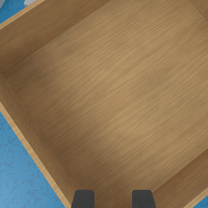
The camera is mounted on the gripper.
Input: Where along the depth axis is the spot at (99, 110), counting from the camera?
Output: I'd estimate 28.7 centimeters.
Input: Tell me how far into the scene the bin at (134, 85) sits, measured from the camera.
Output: Estimated at 29.2 centimeters.
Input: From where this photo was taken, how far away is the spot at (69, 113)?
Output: It's 28.6 centimeters away.
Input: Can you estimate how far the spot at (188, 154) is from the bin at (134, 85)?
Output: They're about 10.4 centimeters apart.
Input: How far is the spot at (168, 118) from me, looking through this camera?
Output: Roughly 28.7 centimeters.
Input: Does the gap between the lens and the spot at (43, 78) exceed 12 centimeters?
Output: Yes
